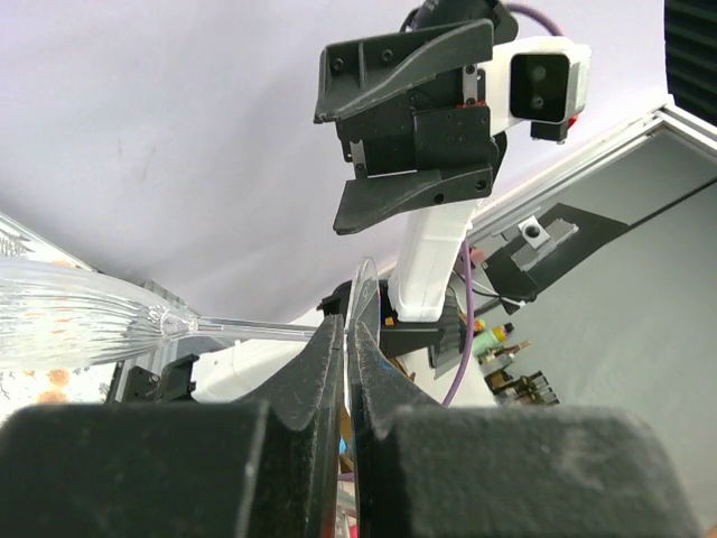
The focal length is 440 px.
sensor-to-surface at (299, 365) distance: 0.10 m
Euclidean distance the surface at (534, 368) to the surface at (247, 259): 2.22 m
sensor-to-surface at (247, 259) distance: 0.82 m
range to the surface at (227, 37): 0.55 m
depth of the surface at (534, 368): 2.54 m
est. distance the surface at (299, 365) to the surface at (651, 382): 2.75 m
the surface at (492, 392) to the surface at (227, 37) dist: 2.35 m
